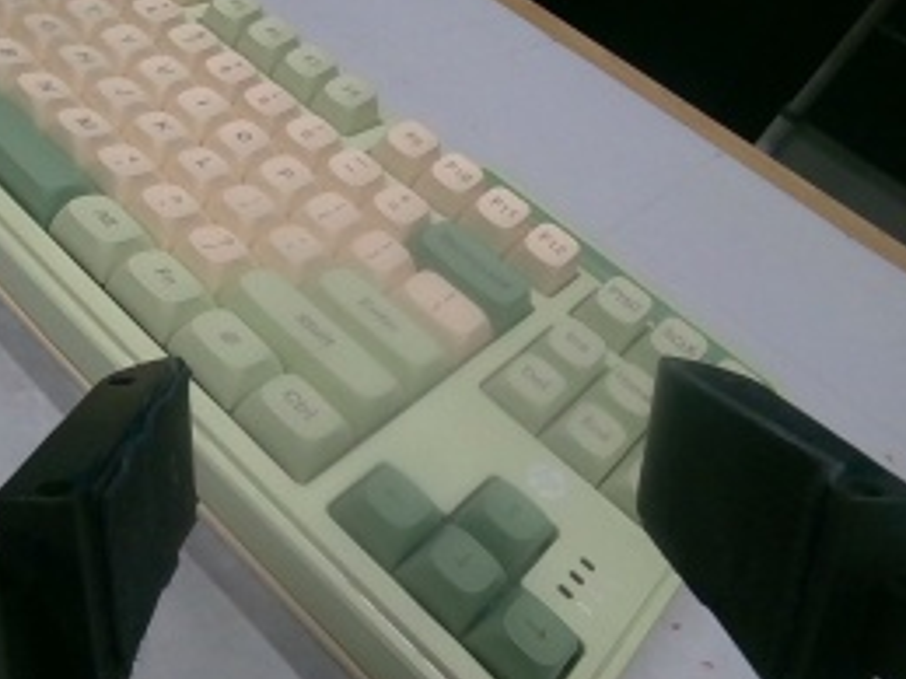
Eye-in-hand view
[INFO] the Ctrl key seen at x=292, y=418 len: 22 mm.
[INFO] the Ctrl key seen at x=292, y=418 width, estimated: 15 mm.
[INFO] estimated 3D distance, the Ctrl key seen at x=292, y=418 to the keyboard seen at x=173, y=173: 89 mm.
[INFO] proximity winner the Ctrl key seen at x=292, y=418 vs the keyboard: The Ctrl key.
